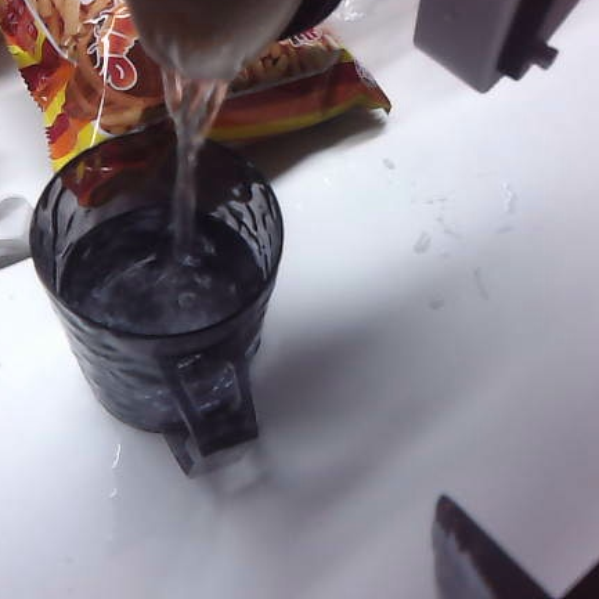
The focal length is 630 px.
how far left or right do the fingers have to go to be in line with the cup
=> left: 0.014 meters
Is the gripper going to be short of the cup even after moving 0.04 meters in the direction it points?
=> yes
